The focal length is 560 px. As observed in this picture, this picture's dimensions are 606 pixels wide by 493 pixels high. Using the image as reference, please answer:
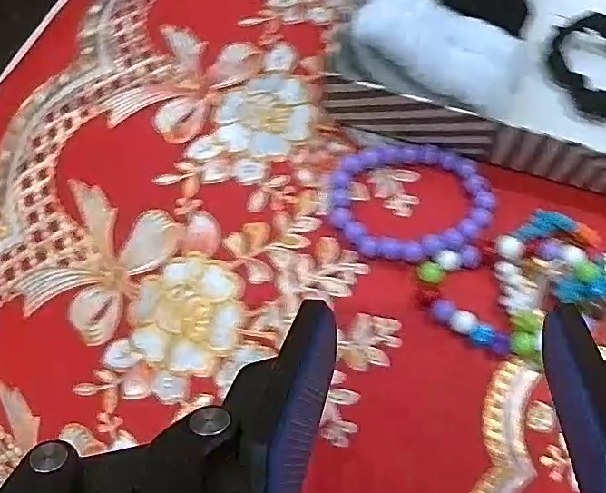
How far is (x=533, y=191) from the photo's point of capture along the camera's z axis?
245mm

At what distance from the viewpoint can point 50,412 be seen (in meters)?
0.225

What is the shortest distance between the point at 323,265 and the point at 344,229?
0.018 metres

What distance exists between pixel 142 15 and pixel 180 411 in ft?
0.714

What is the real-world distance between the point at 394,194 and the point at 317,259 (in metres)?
0.046

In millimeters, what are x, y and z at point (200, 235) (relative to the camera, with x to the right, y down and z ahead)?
(-46, -4, 249)

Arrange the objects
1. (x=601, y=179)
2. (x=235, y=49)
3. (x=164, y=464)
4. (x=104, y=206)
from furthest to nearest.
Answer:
(x=235, y=49), (x=104, y=206), (x=601, y=179), (x=164, y=464)

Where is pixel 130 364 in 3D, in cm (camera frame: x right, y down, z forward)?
(-7.6, 5.1, 23.1)

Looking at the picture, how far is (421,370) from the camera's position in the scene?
222mm

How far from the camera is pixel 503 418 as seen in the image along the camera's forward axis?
8.32 inches

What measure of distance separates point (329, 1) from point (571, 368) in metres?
0.262

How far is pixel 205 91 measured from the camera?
27.7 cm

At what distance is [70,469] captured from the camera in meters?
0.077

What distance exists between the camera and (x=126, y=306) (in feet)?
0.786

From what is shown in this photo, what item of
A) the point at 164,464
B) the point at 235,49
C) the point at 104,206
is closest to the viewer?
the point at 164,464

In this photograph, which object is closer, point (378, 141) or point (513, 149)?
point (513, 149)

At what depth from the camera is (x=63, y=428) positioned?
22.2 centimetres

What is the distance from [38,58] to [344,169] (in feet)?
0.657

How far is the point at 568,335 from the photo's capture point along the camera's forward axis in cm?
9.9

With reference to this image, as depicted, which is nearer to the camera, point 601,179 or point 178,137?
point 601,179

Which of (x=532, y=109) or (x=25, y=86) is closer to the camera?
(x=532, y=109)

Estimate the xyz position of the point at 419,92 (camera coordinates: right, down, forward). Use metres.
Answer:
(0.053, -0.071, 0.248)

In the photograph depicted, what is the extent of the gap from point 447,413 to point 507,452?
3.0 cm
